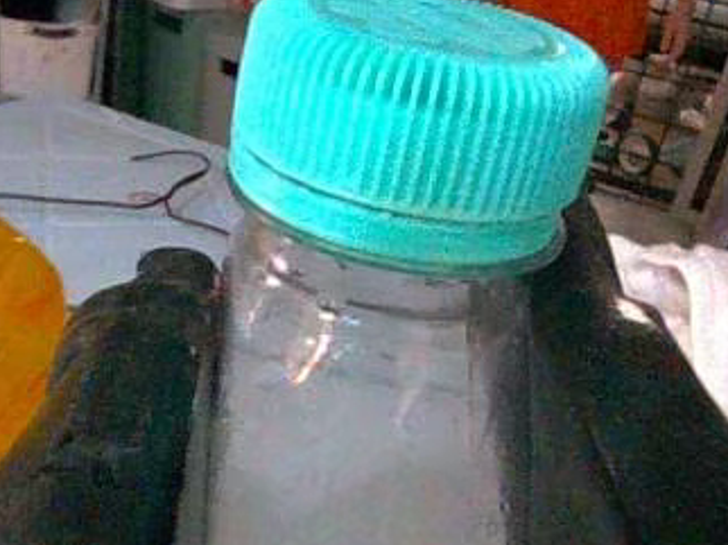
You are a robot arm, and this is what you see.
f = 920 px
- teal-capped bottle position in the image: (403, 433)
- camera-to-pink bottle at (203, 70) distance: No pink bottle visible.
- 3D distance between the spot at pixel (394, 446) and the spot at pixel (532, 53): 4 centimeters.
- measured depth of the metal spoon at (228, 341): Not in frame.
